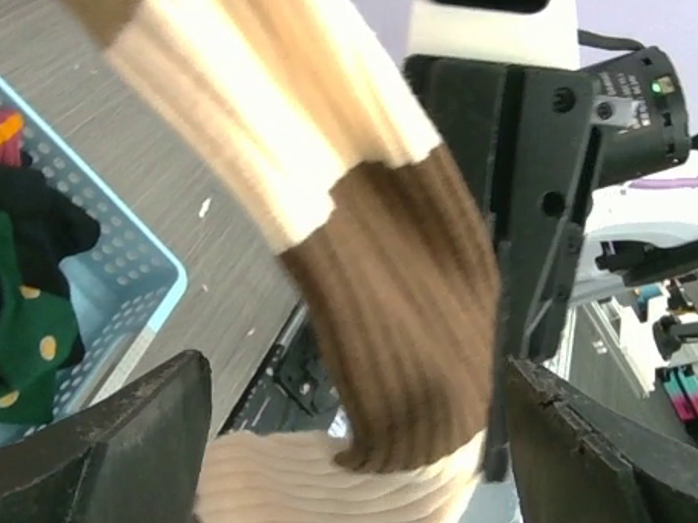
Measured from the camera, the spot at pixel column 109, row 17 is 0.118 meters away.
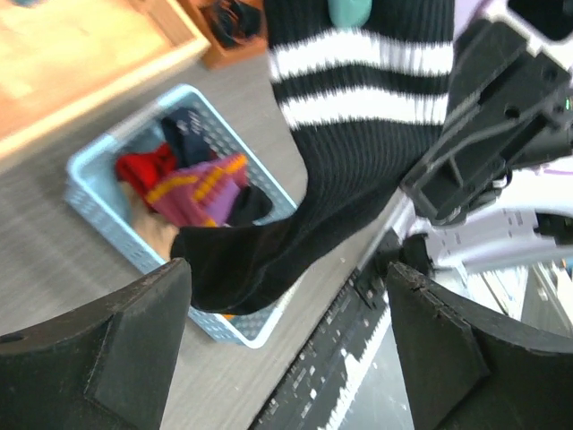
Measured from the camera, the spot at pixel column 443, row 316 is 0.091 meters away.
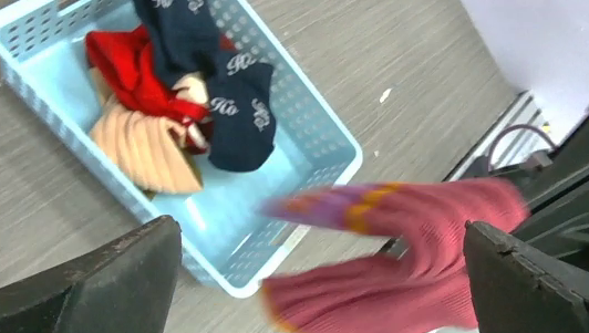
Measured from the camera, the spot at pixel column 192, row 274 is 0.474 meters away.
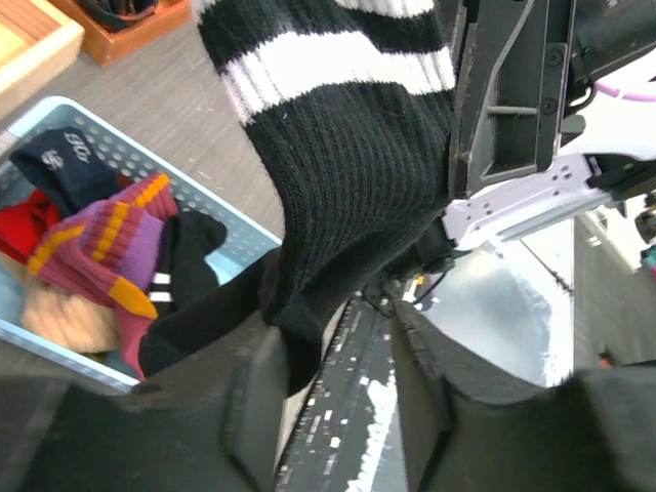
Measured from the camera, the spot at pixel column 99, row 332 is 0.409 meters away.
